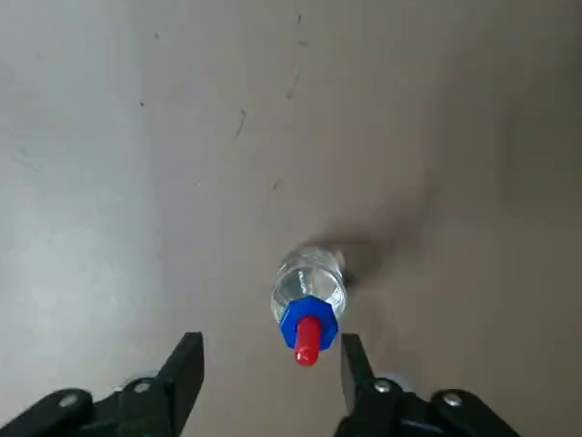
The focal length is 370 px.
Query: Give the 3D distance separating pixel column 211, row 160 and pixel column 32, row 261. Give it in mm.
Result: 192 millimetres
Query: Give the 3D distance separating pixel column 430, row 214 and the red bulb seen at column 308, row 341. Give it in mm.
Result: 171 millimetres
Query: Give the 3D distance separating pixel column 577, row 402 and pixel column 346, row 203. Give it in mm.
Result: 289 millimetres
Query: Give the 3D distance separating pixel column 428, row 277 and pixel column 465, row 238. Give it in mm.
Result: 46 millimetres
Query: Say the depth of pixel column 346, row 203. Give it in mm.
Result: 320 millimetres
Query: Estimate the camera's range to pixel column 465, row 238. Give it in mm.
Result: 321 millimetres
